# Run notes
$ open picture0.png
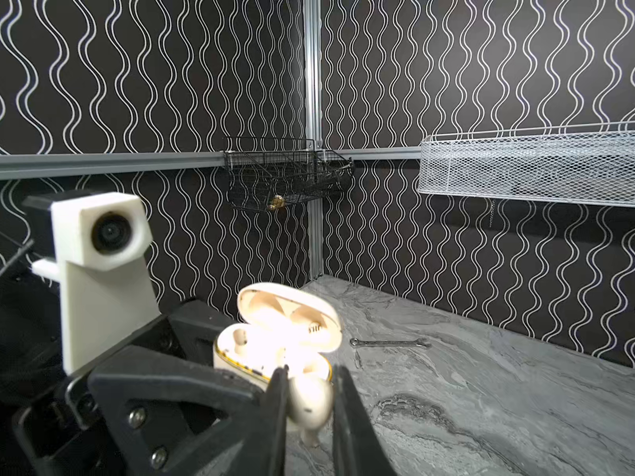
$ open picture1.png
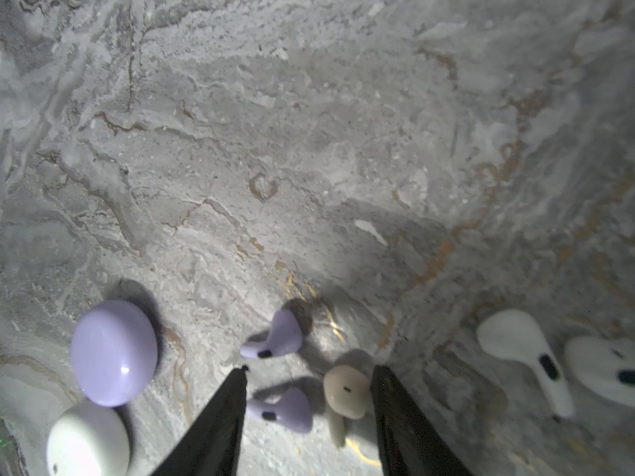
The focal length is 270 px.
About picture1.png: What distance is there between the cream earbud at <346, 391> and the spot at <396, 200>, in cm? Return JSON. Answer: {"result_cm": 7.0}
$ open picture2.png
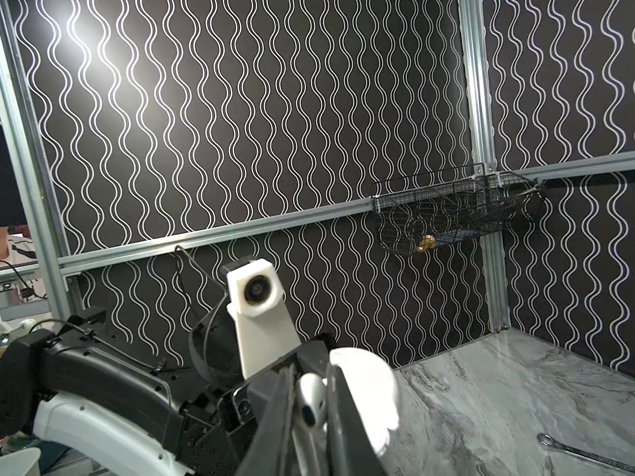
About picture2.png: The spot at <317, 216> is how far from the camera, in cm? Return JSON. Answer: {"result_cm": 61.9}
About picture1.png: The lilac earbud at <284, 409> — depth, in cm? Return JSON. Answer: {"result_cm": 10.5}
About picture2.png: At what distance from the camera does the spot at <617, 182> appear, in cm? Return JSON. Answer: {"result_cm": 53.0}
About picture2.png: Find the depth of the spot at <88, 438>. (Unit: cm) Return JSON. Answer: {"result_cm": 29.1}
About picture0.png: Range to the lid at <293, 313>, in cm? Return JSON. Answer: {"result_cm": 12.5}
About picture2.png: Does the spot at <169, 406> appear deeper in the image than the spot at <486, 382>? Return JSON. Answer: {"result": false}
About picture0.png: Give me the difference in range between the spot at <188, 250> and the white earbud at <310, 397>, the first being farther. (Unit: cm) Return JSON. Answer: {"result_cm": 51.7}
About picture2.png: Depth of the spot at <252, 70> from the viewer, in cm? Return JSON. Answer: {"result_cm": 56.6}
